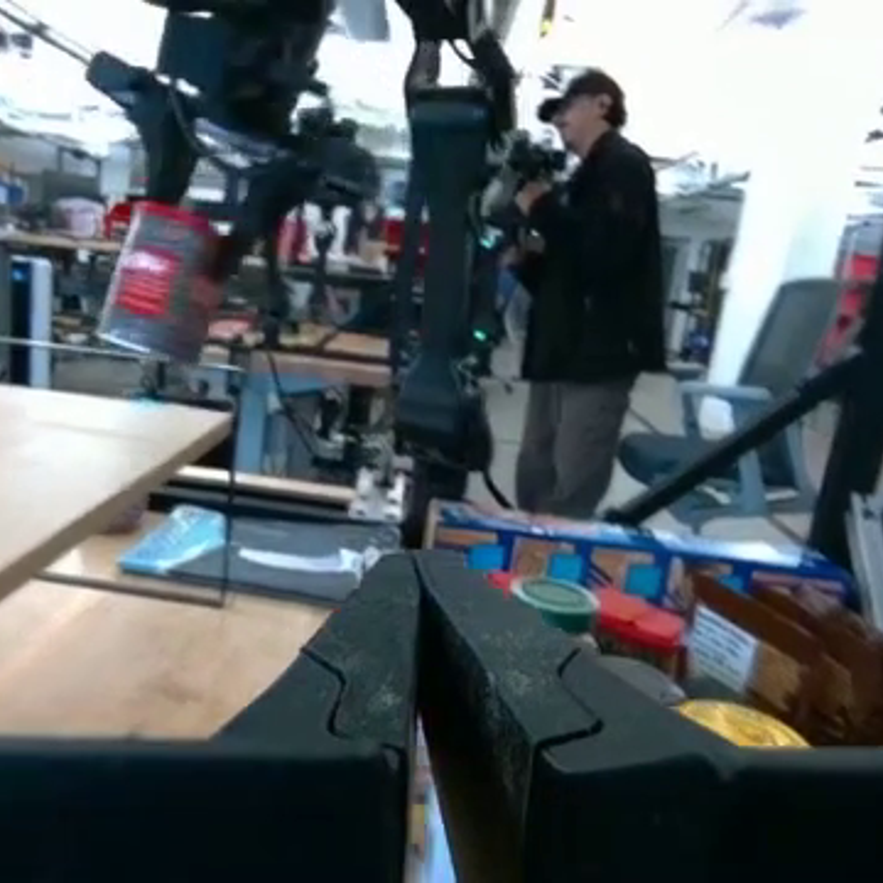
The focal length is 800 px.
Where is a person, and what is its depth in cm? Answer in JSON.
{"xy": [597, 246], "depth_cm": 192.2}
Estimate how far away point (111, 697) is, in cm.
46.7
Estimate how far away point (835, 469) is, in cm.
66.2
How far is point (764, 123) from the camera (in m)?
3.518
